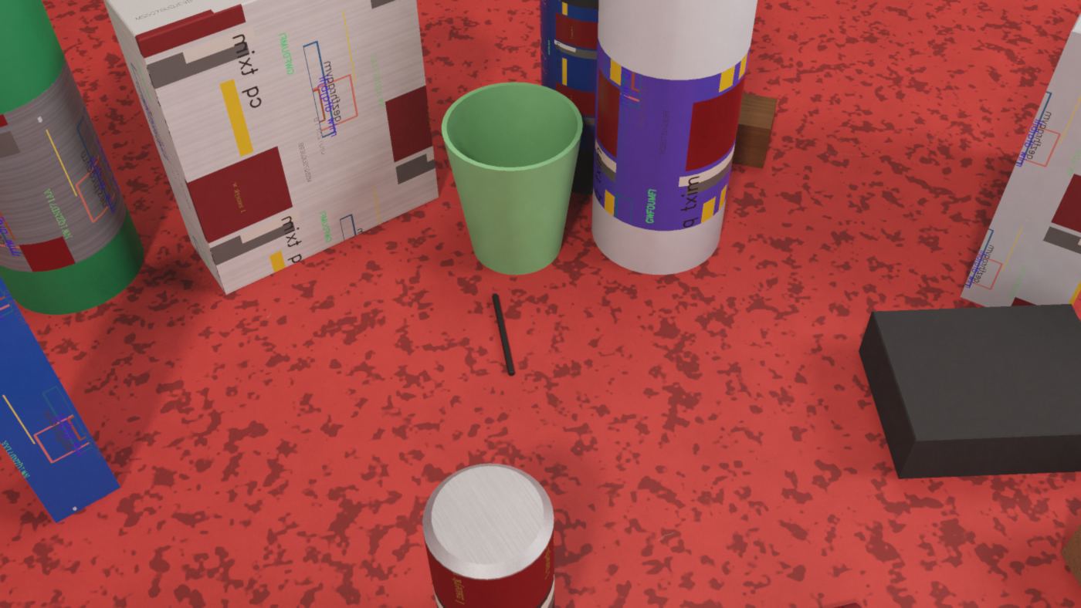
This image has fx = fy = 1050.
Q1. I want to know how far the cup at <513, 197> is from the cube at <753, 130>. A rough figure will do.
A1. 208 millimeters

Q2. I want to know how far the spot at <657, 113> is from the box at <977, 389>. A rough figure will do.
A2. 234 millimeters

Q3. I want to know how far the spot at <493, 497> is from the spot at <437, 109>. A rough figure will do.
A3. 455 millimeters

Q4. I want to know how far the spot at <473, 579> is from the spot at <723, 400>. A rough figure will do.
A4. 259 millimeters

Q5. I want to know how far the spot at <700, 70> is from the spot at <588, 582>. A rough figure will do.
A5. 281 millimeters

